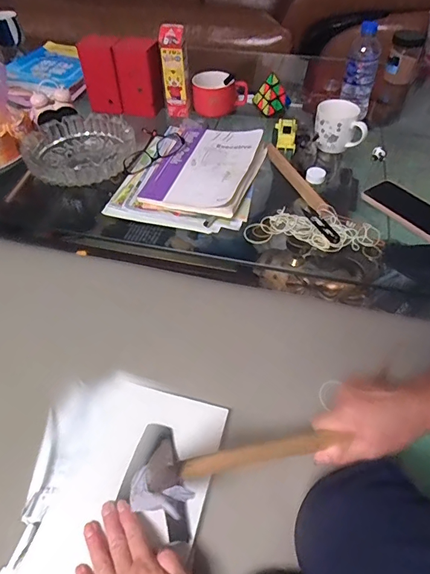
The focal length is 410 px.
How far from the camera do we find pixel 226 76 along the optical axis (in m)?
0.907

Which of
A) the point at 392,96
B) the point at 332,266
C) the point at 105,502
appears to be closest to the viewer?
the point at 105,502

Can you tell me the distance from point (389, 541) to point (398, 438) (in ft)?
0.297

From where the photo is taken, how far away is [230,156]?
0.778 meters

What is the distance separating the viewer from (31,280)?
756mm

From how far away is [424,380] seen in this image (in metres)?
0.394

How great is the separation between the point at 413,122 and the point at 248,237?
4.429 feet

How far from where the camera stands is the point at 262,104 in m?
0.983

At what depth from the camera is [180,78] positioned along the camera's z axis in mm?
908

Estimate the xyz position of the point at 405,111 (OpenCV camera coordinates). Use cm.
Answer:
(76.0, -70.0, 164.2)

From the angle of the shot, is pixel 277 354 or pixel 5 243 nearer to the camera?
pixel 277 354

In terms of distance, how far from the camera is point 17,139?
2.704ft

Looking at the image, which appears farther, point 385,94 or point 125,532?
point 385,94

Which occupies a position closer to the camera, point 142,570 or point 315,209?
point 142,570

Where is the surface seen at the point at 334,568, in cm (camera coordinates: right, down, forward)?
(11.0, 25.9, 37.8)

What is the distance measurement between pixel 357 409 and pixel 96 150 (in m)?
0.729

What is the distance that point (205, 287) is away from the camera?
2.238 ft

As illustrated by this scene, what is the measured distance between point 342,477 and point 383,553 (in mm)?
75

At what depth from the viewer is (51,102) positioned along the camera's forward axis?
2.800 ft

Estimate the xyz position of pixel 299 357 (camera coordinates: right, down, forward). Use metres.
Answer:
(0.121, 0.101, 0.586)

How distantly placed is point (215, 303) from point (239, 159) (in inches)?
11.23

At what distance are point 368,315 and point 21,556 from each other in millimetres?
522

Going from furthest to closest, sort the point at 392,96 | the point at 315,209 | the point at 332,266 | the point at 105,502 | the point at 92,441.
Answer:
the point at 392,96, the point at 332,266, the point at 315,209, the point at 92,441, the point at 105,502
